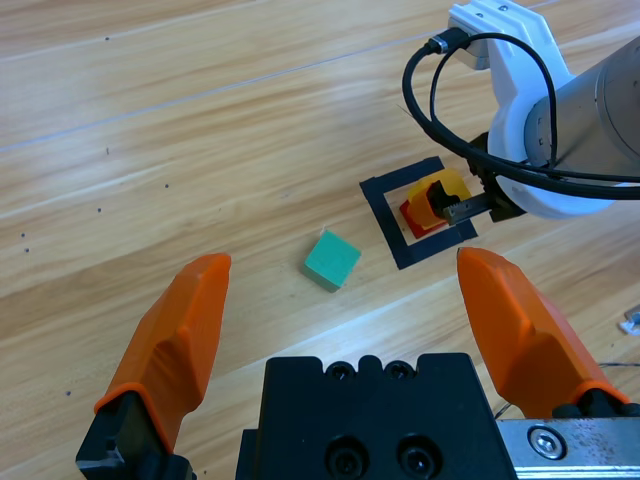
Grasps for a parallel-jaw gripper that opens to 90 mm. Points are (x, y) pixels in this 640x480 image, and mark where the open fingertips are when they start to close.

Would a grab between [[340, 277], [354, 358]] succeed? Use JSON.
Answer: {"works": false, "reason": "finger_hits_object"}

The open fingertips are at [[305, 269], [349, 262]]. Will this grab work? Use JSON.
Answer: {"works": false, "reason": "too_narrow"}

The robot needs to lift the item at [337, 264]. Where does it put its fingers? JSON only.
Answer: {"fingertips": [[301, 247], [353, 282]]}

